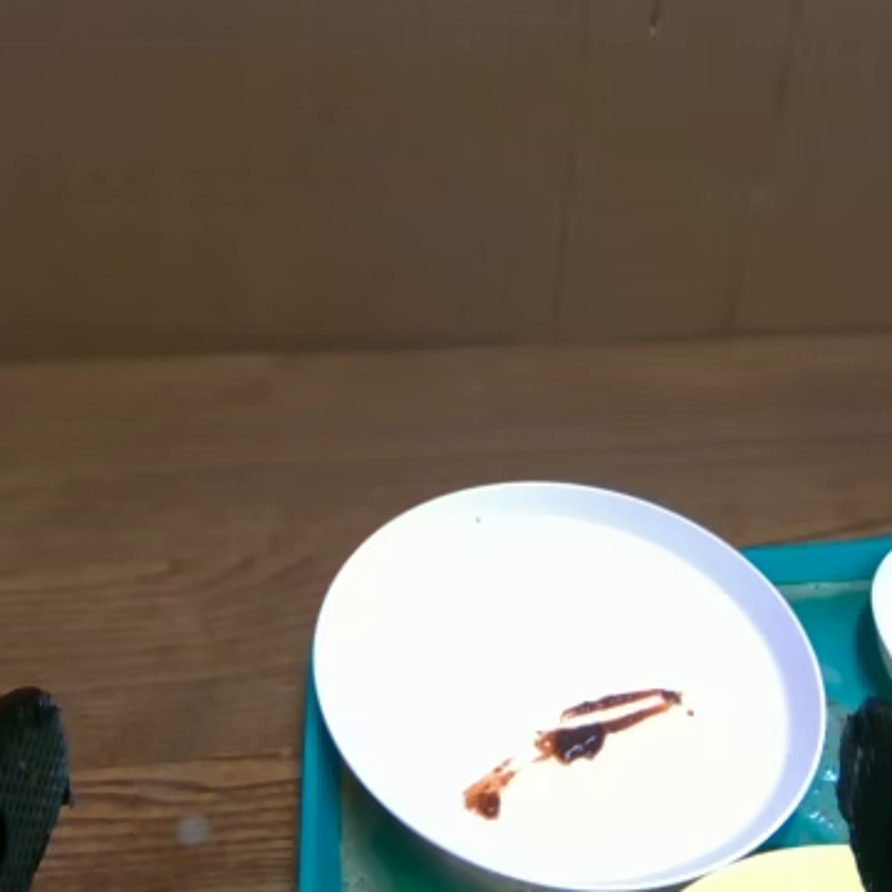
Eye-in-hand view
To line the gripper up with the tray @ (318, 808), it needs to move 44 mm to the left.
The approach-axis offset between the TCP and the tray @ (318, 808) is 109 mm.
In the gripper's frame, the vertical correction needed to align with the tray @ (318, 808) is 145 mm down.
